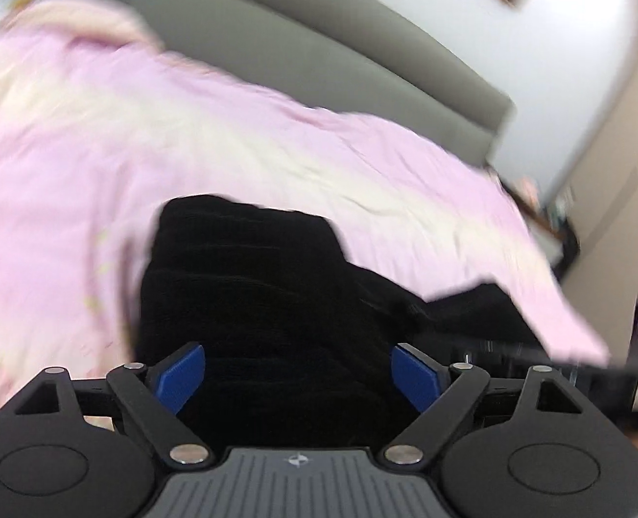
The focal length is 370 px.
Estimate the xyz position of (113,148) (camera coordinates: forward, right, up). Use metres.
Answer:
(0.359, -0.233, 0.127)

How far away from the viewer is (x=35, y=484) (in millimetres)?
40

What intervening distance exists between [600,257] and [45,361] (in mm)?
2299

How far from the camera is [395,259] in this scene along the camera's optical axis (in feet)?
1.800

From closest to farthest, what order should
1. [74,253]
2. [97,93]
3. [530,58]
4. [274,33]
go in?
1. [74,253]
2. [97,93]
3. [274,33]
4. [530,58]

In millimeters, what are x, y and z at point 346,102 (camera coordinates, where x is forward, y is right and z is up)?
(1156, 97, 524)

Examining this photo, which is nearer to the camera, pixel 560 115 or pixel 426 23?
pixel 426 23

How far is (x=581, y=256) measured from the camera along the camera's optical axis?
1.753 metres

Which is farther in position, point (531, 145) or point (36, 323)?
point (531, 145)

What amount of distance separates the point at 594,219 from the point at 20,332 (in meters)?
2.394

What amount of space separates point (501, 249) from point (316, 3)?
0.955 m

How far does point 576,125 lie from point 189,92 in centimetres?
218.4

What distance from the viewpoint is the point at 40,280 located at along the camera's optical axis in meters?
0.202

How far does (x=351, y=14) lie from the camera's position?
105.3 cm

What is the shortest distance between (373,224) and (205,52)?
2.559ft

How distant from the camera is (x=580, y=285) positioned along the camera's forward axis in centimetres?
172.5

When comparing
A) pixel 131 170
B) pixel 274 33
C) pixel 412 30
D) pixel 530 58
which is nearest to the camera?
pixel 131 170

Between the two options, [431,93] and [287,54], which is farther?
[431,93]

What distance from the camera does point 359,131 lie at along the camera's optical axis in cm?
94.8

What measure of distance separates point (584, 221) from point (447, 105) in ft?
3.997

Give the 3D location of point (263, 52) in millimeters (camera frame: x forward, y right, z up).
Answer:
(1004, -165, 644)

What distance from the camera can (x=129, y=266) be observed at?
0.260 metres

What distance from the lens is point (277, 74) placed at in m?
1.044
